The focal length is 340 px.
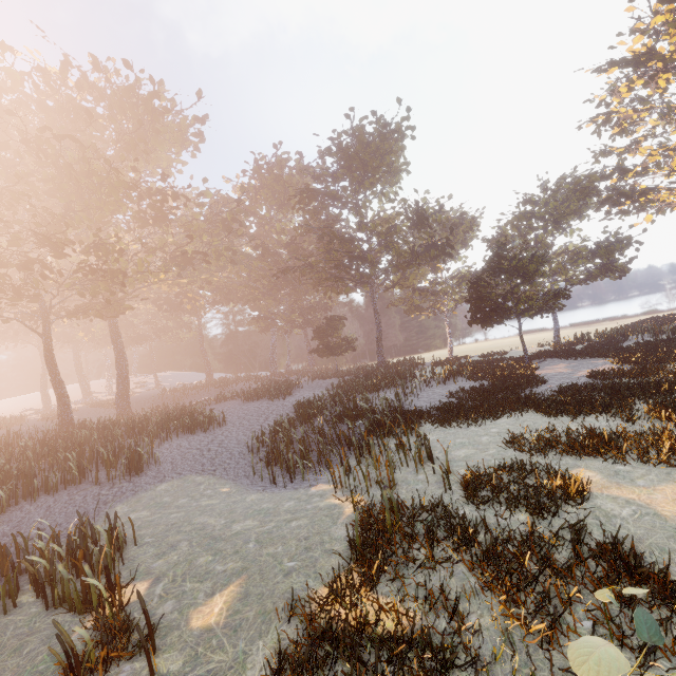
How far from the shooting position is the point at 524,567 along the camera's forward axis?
5.41m

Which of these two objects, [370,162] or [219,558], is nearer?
[219,558]

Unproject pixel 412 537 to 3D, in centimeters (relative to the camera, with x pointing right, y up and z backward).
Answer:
(152, -407, -690)

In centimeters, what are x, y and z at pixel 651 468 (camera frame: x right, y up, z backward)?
(741, -309, -800)

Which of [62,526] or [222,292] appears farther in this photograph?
[222,292]

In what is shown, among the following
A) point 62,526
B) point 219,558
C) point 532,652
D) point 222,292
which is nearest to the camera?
point 532,652

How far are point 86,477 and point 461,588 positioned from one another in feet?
55.7

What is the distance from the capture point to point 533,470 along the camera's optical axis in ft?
28.3

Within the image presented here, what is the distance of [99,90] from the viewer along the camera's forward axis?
30859mm

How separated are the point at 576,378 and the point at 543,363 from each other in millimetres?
6722

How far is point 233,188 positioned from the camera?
49.9 meters

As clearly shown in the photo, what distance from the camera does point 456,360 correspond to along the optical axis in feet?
118

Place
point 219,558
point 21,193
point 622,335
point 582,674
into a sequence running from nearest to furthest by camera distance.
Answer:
point 582,674 < point 219,558 < point 21,193 < point 622,335

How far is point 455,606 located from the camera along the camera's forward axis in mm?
5195

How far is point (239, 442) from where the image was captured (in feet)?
65.2

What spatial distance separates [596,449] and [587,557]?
15.2 feet

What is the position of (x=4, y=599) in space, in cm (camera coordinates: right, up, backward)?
(-697, -547, -707)

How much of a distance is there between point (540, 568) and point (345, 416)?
45.9 ft

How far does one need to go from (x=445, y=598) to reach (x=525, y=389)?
14.2 meters

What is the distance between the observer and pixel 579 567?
5484mm

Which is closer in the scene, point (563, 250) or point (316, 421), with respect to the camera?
point (316, 421)

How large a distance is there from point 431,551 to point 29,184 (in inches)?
1128

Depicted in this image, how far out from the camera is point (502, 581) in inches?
209
